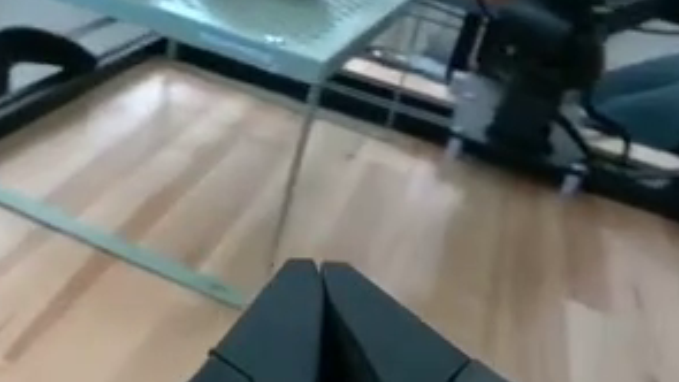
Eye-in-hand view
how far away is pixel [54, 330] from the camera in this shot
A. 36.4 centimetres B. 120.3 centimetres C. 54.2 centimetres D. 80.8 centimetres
A
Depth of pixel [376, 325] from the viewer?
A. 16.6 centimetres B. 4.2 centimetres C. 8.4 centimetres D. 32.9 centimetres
C
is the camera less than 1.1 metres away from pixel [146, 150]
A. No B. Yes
B
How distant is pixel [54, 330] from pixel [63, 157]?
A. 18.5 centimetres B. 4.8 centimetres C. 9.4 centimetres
A
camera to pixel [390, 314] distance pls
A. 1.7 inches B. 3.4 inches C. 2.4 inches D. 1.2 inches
B
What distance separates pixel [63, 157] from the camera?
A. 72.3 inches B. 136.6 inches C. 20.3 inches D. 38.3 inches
C
